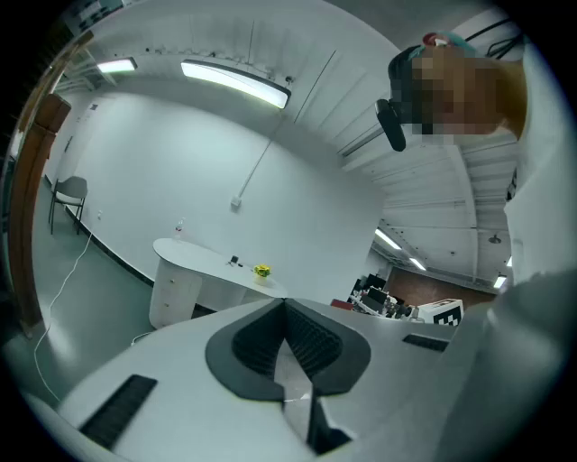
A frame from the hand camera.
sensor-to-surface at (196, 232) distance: 1.26 m
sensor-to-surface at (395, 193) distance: 1.86 m
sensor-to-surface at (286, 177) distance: 1.50 m
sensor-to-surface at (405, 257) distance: 4.32 m
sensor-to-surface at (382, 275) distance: 5.22 m
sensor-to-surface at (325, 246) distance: 1.68 m
